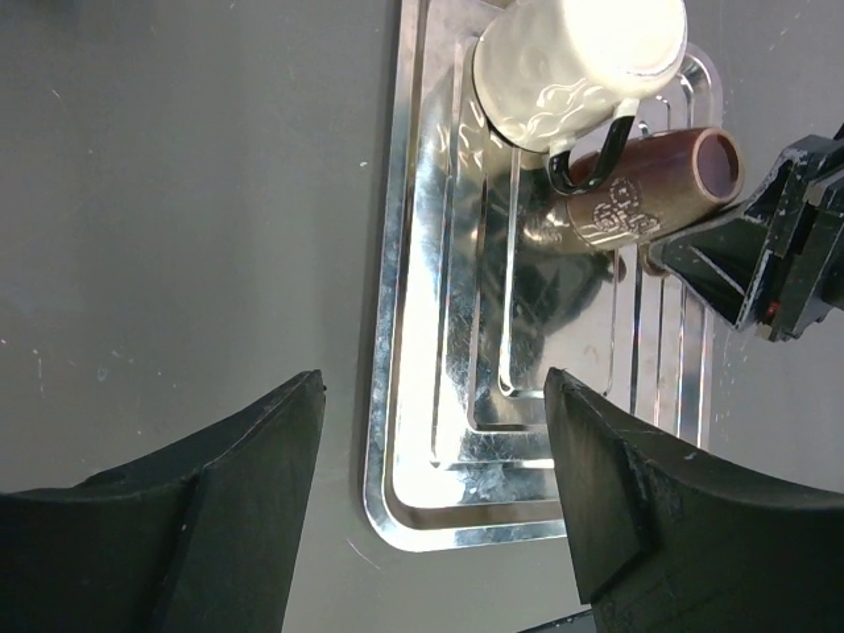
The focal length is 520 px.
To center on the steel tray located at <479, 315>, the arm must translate right.
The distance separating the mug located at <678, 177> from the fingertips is 19.9 centimetres.
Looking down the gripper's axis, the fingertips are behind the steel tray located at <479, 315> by 12.1 centimetres.
